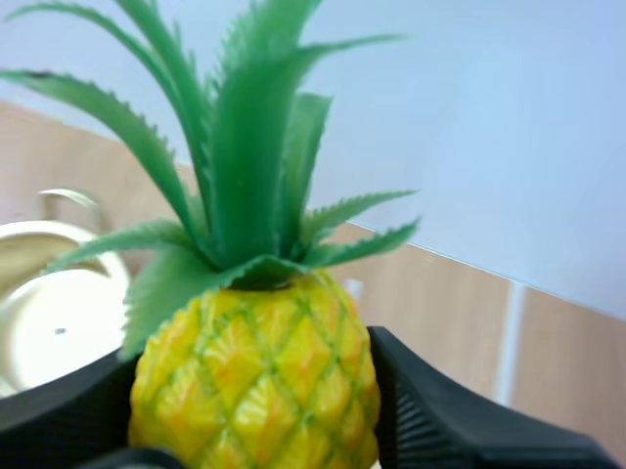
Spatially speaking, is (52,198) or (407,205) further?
(52,198)

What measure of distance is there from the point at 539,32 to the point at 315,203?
26.0 cm

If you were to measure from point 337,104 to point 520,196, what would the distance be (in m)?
0.147

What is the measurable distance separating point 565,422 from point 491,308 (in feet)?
0.384

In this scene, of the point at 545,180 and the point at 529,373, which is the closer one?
the point at 545,180

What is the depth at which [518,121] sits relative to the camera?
21.4 cm

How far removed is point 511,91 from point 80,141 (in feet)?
1.388

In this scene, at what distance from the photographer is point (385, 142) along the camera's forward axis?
0.893ft

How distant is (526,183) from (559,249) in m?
0.094

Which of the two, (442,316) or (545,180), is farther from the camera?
(442,316)

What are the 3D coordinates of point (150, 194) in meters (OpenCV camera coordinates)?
(-0.174, -0.046, 0.397)

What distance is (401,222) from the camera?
36.9 cm

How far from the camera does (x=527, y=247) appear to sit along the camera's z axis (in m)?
0.328

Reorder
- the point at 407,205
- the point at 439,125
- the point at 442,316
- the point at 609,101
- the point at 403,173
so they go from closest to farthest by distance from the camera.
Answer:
1. the point at 609,101
2. the point at 439,125
3. the point at 403,173
4. the point at 407,205
5. the point at 442,316

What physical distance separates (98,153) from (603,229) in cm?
47.4

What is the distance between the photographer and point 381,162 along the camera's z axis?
29.6cm

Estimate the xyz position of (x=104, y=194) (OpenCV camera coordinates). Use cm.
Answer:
(-22.1, -4.6, 39.3)

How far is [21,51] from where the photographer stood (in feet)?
1.101

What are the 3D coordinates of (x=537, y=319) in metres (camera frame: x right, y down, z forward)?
(0.222, 0.081, 0.375)

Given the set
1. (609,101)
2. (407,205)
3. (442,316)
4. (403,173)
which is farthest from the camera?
(442,316)

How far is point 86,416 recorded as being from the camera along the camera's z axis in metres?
0.077

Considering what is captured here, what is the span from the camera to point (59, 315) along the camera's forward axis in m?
0.277

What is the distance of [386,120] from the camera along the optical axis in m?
0.252
